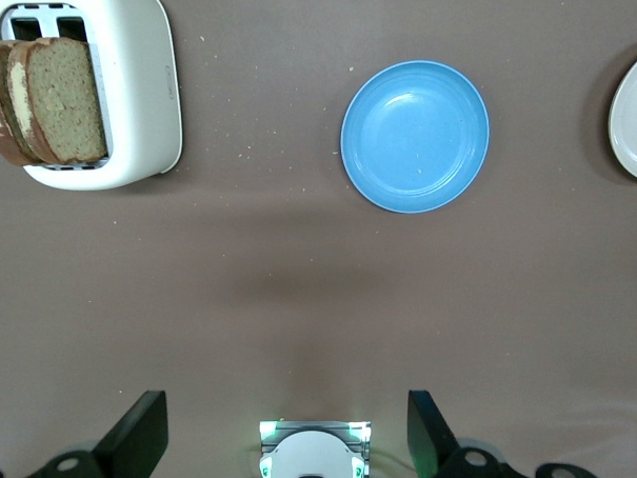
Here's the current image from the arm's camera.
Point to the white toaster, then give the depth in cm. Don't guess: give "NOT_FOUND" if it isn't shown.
(134, 73), 40.8 cm
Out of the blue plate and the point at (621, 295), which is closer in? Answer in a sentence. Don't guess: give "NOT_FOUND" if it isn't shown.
Of the two, the blue plate and the point at (621, 295), the one nearest the camera is the blue plate.
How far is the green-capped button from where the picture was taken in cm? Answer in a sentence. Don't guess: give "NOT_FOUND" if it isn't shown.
NOT_FOUND
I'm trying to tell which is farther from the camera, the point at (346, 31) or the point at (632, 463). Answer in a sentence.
Of the point at (346, 31) and the point at (632, 463), the one sitting further away is the point at (632, 463).
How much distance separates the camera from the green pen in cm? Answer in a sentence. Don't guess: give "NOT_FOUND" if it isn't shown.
NOT_FOUND
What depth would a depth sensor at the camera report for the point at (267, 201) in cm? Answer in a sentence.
Relative to the camera, the point at (267, 201) sits at a depth of 59.3 cm.
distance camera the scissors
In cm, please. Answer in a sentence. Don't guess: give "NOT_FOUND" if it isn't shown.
NOT_FOUND
